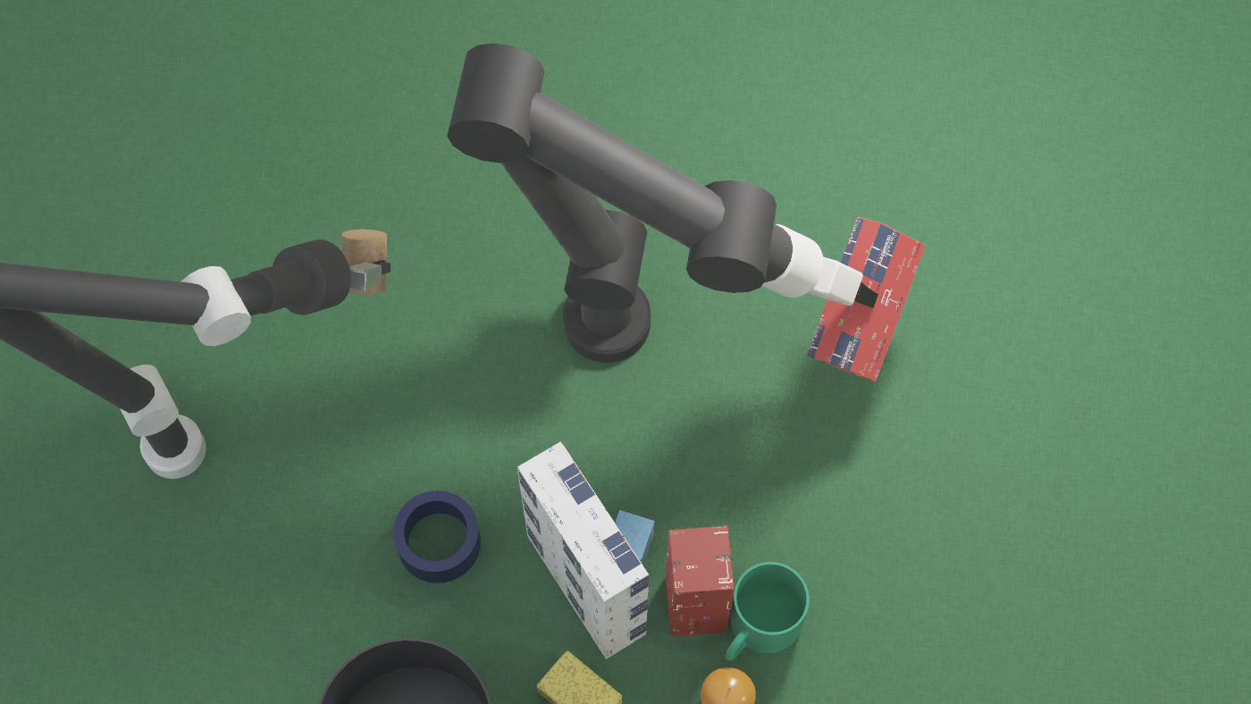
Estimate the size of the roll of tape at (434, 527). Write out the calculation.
Physical span ≈ 11.1 cm
Endpoints: (425, 492), (448, 581)
Span in pixels = sqrt((448 - 425)^2 + (581 - 492)^2) = 92 px
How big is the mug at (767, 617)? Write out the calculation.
Physical span ≈ 10.7 cm
Endpoints: (764, 652), (774, 562)
Span in pixels = sqrt((774 - 764)^2 + (652 - 562)^2) = 91 px
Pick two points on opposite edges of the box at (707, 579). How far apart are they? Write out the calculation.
Physical span ≈ 7.5 cm
Endpoints: (666, 583), (732, 578)
Span in pixels = sqrt((732 - 666)^2 + (583 - 578)^2) = 66 px
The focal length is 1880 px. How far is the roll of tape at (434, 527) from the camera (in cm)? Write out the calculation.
Depth = focal length * physical span / span in pixels = 1880 * 11.1 / 92 = 226.8 cm
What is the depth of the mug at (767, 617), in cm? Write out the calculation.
Depth = focal length * physical span / span in pixels = 1880 * 10.7 / 91 = 221.1 cm
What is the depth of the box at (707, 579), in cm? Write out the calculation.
Depth = focal length * physical span / span in pixels = 1880 * 7.5 / 66 = 213.6 cm
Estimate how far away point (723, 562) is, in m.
2.098
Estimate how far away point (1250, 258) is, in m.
2.456
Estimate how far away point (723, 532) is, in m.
2.111
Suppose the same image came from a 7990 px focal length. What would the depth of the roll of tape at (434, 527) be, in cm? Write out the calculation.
Depth = focal length * physical span / span in pixels = 7990 * 11.1 / 92 = 964.0 cm
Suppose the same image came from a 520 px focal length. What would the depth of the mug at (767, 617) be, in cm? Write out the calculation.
Depth = focal length * physical span / span in pixels = 520 * 10.7 / 91 = 61.1 cm
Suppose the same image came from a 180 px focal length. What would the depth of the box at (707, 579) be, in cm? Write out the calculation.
Depth = focal length * physical span / span in pixels = 180 * 7.5 / 66 = 20.5 cm
